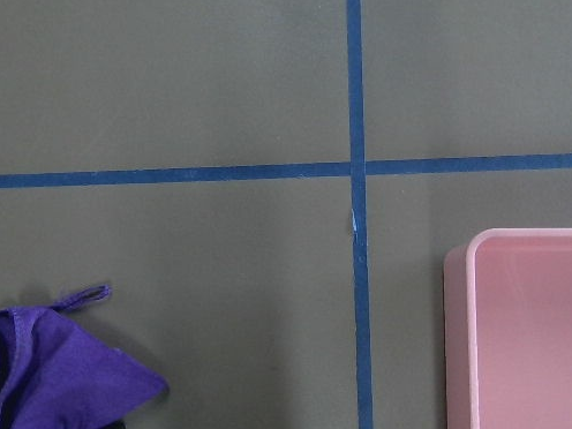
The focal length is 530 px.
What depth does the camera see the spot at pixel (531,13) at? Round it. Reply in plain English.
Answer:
About 37 centimeters.
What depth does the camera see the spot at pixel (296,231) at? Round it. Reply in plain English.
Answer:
About 38 centimeters.
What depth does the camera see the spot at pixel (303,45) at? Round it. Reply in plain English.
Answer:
About 38 centimeters.
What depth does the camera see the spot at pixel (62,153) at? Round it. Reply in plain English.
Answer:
About 40 centimeters.
